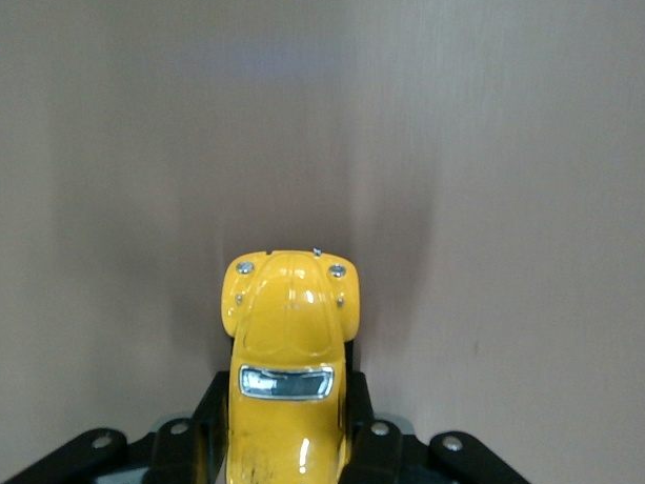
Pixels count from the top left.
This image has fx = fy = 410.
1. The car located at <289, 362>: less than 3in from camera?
no
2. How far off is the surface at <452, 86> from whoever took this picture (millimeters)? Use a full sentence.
From where the picture was taken, the surface at <452, 86> is about 138mm away.
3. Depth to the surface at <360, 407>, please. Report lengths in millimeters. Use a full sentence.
From the viewpoint of this photo, the surface at <360, 407> is 129mm away.
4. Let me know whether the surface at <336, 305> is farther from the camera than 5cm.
yes
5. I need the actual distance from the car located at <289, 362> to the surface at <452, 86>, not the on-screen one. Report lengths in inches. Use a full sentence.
The direct distance between the car located at <289, 362> and the surface at <452, 86> works out to 4.1in.
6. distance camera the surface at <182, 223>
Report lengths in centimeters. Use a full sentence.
From the viewpoint of this photo, the surface at <182, 223> is 14.6cm away.
